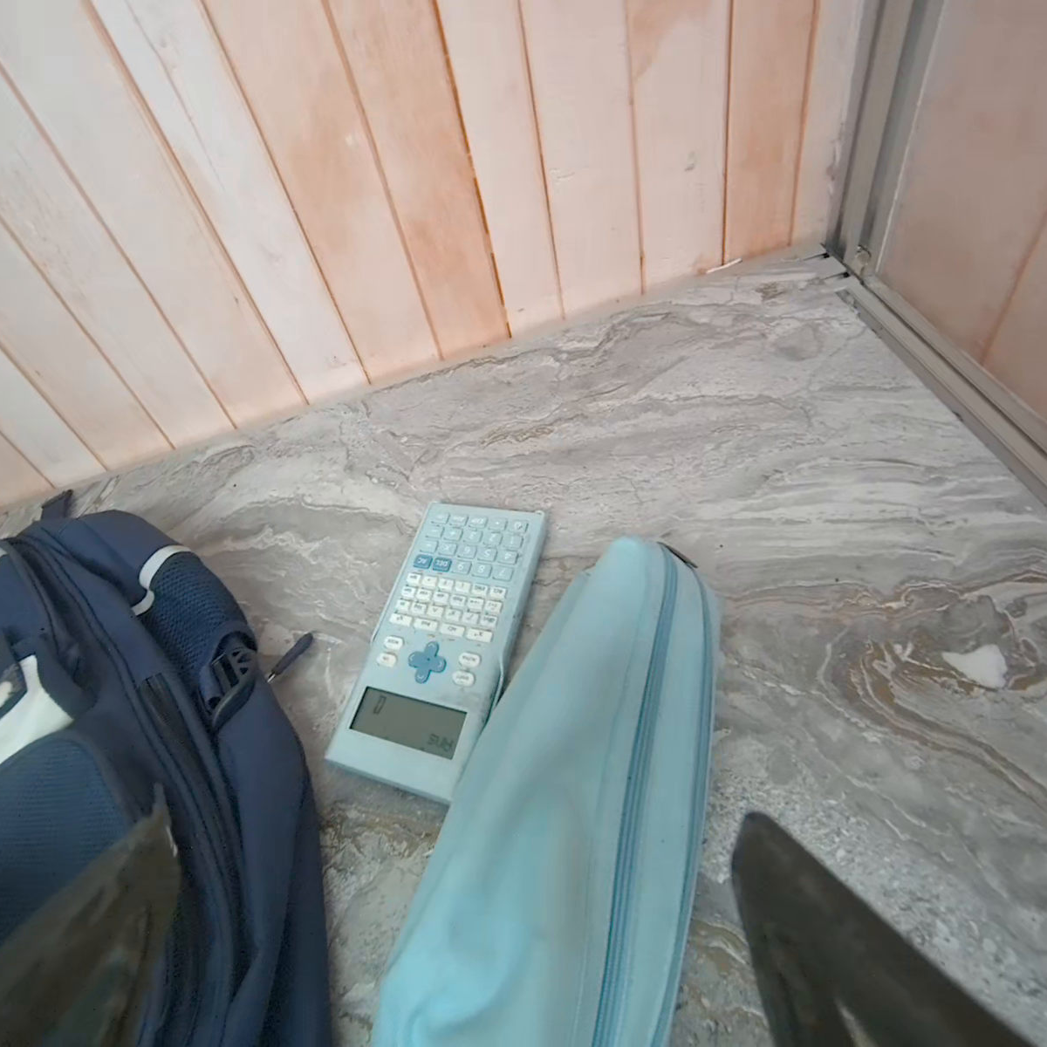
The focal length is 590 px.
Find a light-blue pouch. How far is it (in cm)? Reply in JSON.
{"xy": [546, 928], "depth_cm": 19.7}
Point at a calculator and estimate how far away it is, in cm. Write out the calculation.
Location: (435, 667)
Edge pixels: (388, 784), (497, 509)
Span in the image = √((497 − 388)² + (784 − 509)²) = 296 px
Actual span ≈ 15.8 cm
Distance from the camera = focal length × actual span / span in the image = 590 × 15.8 / 296 = 31.5 cm
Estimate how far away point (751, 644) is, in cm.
28.7
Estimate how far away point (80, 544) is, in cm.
38.3
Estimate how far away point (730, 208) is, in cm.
47.3
